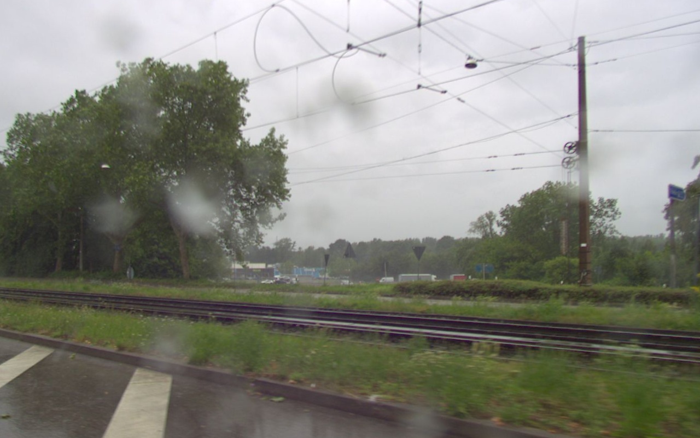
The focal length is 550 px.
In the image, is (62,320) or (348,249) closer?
(62,320)

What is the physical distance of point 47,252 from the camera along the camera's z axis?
5848cm

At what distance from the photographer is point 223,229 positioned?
49.0m

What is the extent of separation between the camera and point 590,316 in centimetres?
1247

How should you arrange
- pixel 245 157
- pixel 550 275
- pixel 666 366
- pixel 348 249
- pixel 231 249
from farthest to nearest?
pixel 550 275 > pixel 231 249 > pixel 245 157 > pixel 348 249 > pixel 666 366

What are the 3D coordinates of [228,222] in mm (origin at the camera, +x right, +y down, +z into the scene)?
(-10696, 294, 47233)

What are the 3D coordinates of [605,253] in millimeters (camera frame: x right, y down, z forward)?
(30313, 4083, 68633)

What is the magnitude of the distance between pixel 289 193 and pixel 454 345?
3393 centimetres

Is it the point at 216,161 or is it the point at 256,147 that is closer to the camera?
the point at 216,161

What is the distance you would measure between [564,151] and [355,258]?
14900 mm

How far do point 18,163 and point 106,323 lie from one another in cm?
5604

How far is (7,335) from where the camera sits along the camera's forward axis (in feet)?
32.6

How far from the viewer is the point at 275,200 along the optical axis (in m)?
42.8

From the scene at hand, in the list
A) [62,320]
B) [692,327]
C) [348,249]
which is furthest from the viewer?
[348,249]

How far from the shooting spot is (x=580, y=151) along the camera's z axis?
2625cm

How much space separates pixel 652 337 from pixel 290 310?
356 inches

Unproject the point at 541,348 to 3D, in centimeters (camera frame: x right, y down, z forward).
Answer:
(297, 198, 877)

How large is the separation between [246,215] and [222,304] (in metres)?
32.1

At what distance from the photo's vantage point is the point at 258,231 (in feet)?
165

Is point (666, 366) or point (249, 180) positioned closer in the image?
point (666, 366)

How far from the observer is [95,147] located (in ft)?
137

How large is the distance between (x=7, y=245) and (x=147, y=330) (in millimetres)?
65845

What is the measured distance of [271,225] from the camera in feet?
155
